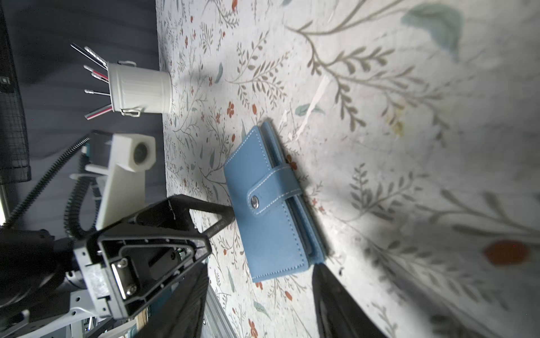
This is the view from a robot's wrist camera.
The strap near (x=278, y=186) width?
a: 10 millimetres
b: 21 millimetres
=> b: 21 millimetres
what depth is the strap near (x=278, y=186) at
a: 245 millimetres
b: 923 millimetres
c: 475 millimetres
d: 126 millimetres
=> d: 126 millimetres
